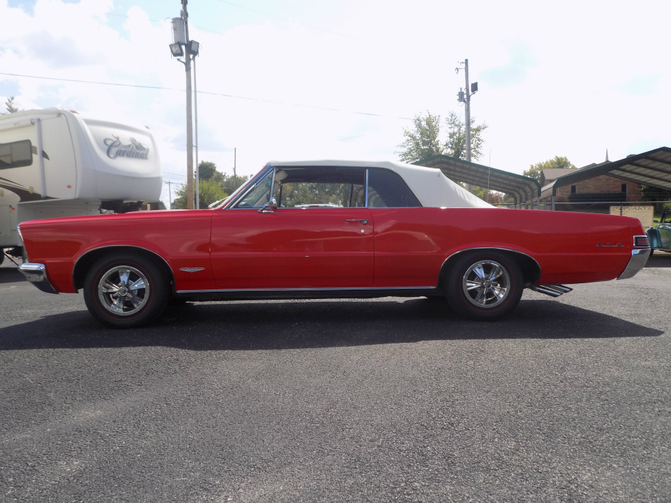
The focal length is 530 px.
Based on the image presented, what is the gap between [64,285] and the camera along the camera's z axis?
5.05m

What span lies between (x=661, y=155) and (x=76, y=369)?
19343 millimetres

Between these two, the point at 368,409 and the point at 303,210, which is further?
the point at 303,210

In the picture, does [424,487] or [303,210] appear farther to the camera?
[303,210]

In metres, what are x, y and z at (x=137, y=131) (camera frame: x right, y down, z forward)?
(-4.41, -2.67, 11.78)

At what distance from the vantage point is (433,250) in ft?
16.4

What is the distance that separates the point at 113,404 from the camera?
302 centimetres

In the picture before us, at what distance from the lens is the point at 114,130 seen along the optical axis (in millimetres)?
11000

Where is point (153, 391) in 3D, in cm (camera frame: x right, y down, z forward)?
(-112, 85, 324)

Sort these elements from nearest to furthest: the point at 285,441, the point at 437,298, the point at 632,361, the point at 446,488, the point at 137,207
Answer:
the point at 446,488 → the point at 285,441 → the point at 632,361 → the point at 437,298 → the point at 137,207

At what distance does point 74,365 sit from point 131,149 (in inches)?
338

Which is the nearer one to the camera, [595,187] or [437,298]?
[437,298]

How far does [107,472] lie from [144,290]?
9.71 feet

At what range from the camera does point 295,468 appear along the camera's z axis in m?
2.23

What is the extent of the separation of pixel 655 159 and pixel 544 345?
1731cm

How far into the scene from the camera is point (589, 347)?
4121 millimetres

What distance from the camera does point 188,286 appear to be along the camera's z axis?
5020 millimetres

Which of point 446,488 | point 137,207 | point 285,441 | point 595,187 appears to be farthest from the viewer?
point 595,187

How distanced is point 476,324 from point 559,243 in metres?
1.12

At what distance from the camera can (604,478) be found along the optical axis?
214 centimetres

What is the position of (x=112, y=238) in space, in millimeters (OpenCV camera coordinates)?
(-2070, -121, 4914)

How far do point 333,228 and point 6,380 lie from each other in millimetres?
2830

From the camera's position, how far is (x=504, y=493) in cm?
203
